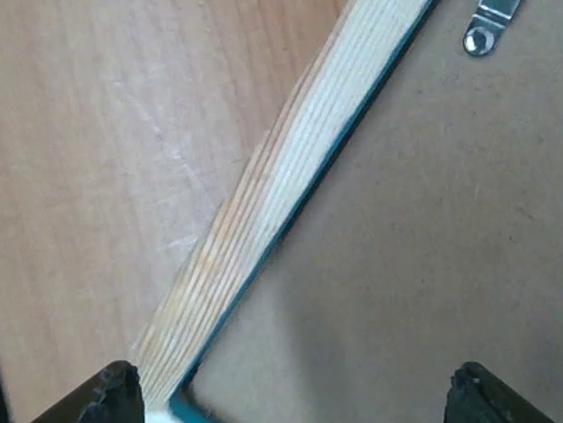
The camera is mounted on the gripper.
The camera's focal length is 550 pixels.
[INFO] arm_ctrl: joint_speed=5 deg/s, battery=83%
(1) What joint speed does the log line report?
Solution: 5 deg/s
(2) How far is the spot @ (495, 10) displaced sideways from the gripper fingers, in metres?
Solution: 0.045 m to the right
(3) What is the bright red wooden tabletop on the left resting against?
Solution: The wooden surface on the left isn't bright red; it is a light brown wood colour.
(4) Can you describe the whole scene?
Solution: A flat brown board with a pale wooden, teal-edged border lies on a light brown wood-grain surface. A small shiny metal piece is fixed to the board near the top right. Two dark gripper fingertips show at the bottom of the view.
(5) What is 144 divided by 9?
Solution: 16
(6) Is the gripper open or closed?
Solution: The gripper is open, with its two dark fingertips well apart.
